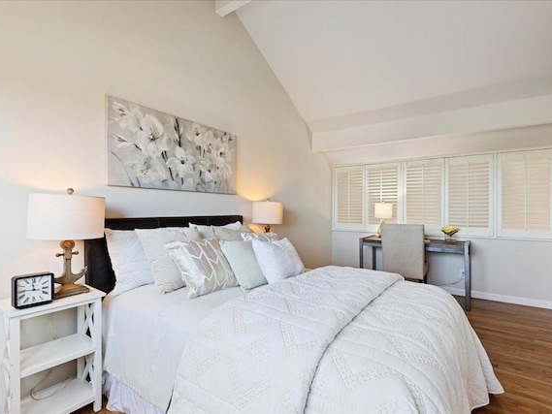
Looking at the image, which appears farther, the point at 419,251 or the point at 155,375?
the point at 419,251

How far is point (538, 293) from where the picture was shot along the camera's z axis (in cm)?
359

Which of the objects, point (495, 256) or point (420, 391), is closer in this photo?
point (420, 391)

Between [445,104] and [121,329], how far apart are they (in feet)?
12.5

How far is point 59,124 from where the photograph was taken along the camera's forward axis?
78.9 inches

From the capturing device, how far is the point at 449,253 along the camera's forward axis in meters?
3.94

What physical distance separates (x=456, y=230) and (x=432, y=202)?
522mm

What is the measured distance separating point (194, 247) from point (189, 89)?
1.60m

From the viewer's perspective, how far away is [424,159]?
4284 mm

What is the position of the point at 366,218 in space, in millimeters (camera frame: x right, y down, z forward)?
(1414, 181, 4772)

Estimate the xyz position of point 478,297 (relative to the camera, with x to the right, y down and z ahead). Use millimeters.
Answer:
(2649, 1177, 3952)

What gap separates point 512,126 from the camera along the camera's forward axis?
3234 millimetres

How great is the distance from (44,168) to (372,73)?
3.24m

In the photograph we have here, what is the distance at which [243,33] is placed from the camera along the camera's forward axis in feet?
11.5

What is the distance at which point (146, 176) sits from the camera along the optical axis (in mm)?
2456

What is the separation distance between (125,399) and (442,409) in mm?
1671

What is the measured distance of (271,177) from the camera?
382 cm

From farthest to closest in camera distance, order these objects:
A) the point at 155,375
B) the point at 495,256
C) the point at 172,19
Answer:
the point at 495,256 > the point at 172,19 > the point at 155,375

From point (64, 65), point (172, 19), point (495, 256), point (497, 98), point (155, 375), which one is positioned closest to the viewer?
point (155, 375)

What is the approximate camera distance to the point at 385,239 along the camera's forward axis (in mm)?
3732

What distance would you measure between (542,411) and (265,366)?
1.81 meters

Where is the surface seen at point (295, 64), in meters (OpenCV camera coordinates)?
(0.24, -1.75, 3.76)
